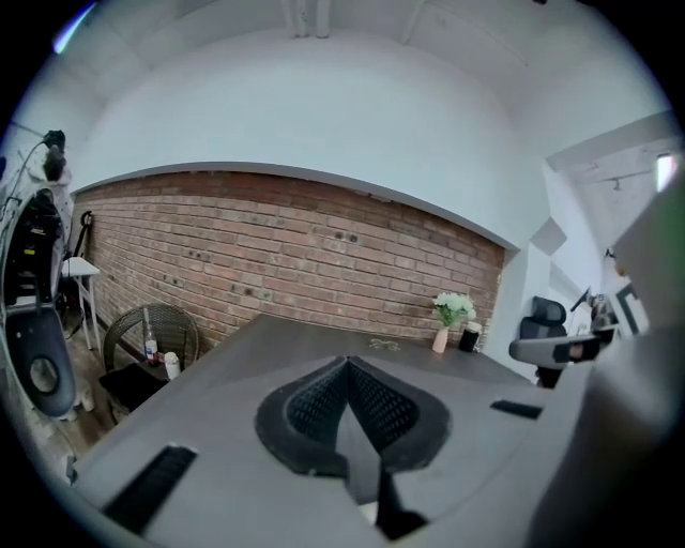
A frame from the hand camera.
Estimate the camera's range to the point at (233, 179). 68.6 centimeters.
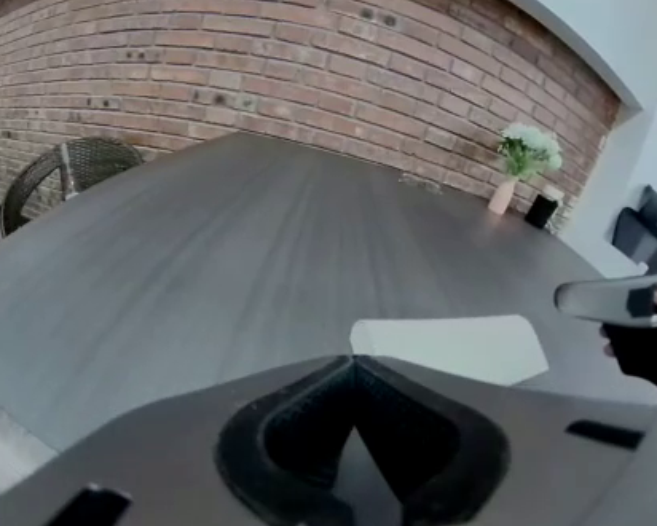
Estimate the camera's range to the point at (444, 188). 70.6 centimeters.
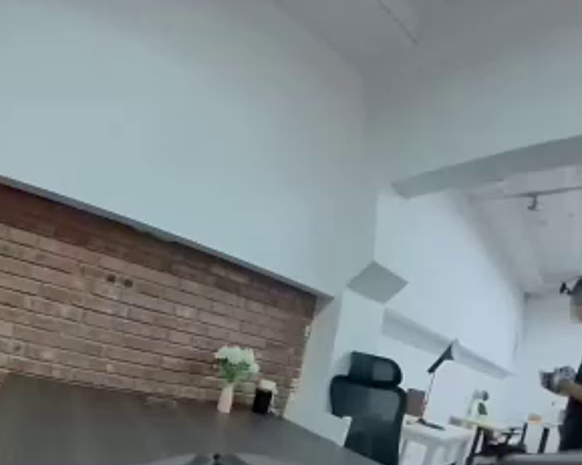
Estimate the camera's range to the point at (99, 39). 106.5 centimeters.
